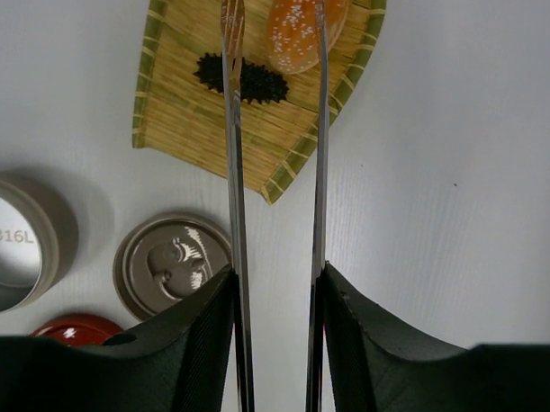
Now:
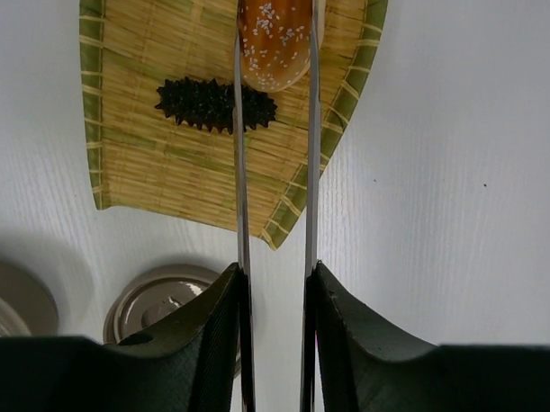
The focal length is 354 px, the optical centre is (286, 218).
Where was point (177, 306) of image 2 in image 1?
[180, 252]
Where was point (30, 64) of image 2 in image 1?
[103, 30]
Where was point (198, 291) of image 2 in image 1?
[200, 240]
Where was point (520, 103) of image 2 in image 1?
[489, 119]
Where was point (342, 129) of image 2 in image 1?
[337, 111]
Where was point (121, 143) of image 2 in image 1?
[162, 97]
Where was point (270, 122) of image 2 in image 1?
[281, 101]
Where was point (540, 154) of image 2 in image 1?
[504, 165]
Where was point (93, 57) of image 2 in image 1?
[154, 27]
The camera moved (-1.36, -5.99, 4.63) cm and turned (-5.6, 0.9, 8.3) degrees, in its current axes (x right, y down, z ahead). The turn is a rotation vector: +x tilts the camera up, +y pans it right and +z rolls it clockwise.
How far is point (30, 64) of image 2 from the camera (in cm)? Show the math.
Same point in image 1: (103, 30)
Lens distortion: small
Corrected for the turn = (103, 30) rotated by (5.6, -0.9, -8.3) degrees = (56, 13)
Shift in y = 13 − 64 = -51 px
Pixels from centre = 13 − 218 = -205 px
Depth = (focal length × move down − pixels from centre × move ahead) / shift = (354 × (-5.99) − (-205) × 4.63) / (-51) = (-2120.46 − (-949.15)) / (-51) = -1171.31 / (-51) = 23.0 cm
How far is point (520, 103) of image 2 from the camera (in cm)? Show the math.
Same point in image 1: (489, 119)
Lens distortion: small
Corrected for the turn = (489, 119) rotated by (5.6, -0.9, -8.3) degrees = (470, 53)
Shift in x = 470 − 520 = -50 px
Pixels from centre = 470 − 286 = 184 px
Depth = (focal length × move right − pixels from centre × move ahead) / shift = (354 × (-1.36) − 184 × 4.63) / (-50) = (-481.44 − 851.92) / (-50) = -1333.36 / (-50) = 26.7 cm
